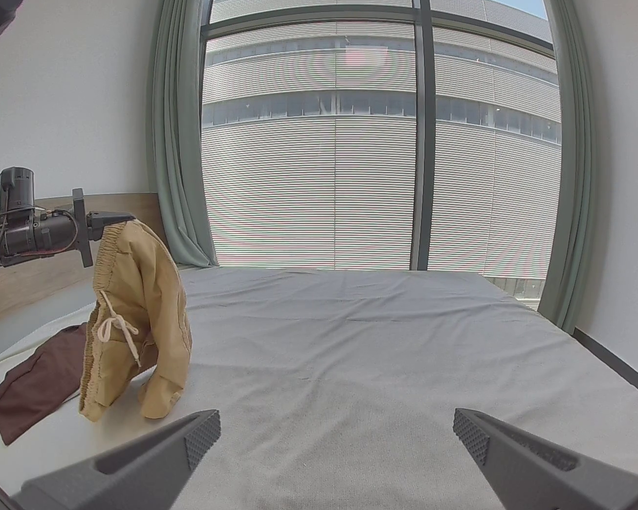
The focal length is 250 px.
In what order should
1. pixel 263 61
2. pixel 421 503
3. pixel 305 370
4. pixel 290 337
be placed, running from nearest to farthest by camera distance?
pixel 421 503 → pixel 305 370 → pixel 290 337 → pixel 263 61

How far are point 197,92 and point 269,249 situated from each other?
43.05 inches

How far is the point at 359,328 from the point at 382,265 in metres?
0.899

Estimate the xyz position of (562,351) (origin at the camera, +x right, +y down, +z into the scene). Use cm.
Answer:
(70.6, 26.2, 50.4)

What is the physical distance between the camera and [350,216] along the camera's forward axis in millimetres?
1541

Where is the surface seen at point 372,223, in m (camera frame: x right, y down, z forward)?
(0.325, -0.195, 1.541)

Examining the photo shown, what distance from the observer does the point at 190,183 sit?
142.7 centimetres

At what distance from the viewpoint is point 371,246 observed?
1564 millimetres

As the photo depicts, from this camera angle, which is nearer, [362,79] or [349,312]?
[349,312]

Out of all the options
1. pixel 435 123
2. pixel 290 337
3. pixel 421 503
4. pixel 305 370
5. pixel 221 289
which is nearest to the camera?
pixel 421 503

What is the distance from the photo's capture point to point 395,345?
628 millimetres

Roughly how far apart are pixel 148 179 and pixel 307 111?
107.8cm

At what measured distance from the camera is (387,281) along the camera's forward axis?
120.4cm

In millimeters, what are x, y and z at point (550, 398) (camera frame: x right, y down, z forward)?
(483, 287, 346)

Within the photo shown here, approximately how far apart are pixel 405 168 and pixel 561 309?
134.9 centimetres

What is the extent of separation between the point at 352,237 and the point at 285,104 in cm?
92.0

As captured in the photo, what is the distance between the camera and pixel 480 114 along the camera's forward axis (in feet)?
4.113

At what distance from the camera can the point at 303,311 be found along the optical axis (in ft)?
2.844

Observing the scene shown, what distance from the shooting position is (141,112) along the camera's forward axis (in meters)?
1.330

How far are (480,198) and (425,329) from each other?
1058mm

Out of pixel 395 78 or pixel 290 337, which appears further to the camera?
pixel 395 78

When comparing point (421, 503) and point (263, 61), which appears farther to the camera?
point (263, 61)

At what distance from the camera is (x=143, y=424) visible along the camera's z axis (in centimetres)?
34.2
